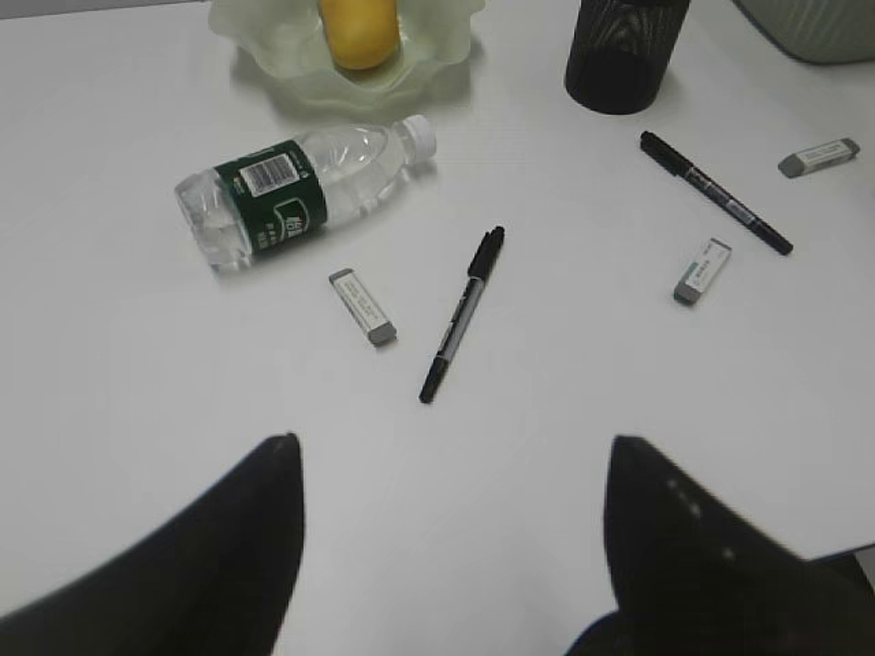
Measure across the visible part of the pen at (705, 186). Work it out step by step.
Real size ≈ 13.5 cm
Edge pixels: (641, 137), (789, 251)
Size in pixels = √((789 − 641)² + (251 − 137)²) = 187 px
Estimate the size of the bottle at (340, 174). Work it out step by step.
Real size ≈ 17.3 cm
Edge pixels: (193, 230), (435, 139)
Size in pixels = √((435 − 193)² + (230 − 139)²) = 259 px
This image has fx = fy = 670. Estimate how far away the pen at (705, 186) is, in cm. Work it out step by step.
Depth = focal length × real size ÷ size in pixels = 670 × 13.5 ÷ 187 = 48.4 cm
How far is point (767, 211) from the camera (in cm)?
48.5
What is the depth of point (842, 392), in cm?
40.2
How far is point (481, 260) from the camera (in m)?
0.441
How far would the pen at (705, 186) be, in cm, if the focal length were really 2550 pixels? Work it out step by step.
Depth = focal length × real size ÷ size in pixels = 2550 × 13.5 ÷ 187 = 184.1 cm
